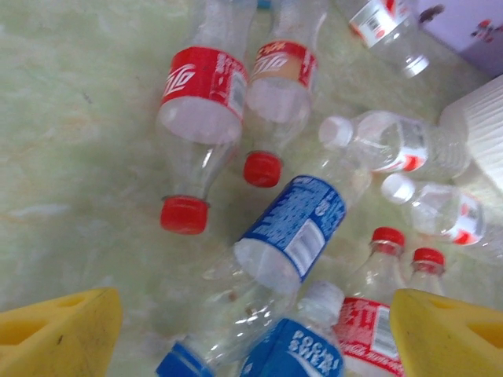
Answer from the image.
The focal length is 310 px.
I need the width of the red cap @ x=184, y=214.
29 millimeters

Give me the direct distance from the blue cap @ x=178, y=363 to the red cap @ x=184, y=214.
83 millimeters

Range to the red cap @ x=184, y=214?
194 millimeters

